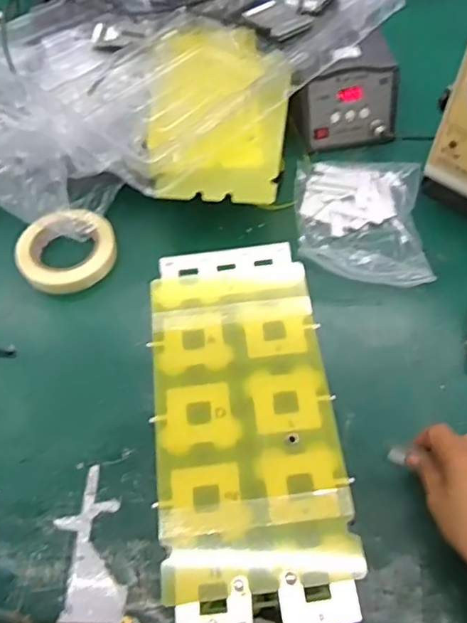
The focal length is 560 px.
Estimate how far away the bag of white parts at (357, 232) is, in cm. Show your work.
Edges: (297, 240), (421, 240)
True span: about 15.6 cm
Apparent span = 421 - 297 = 124 px
Depth = focal length * true span / apparent span = 560 * 15.6 / 124 = 70.5 cm
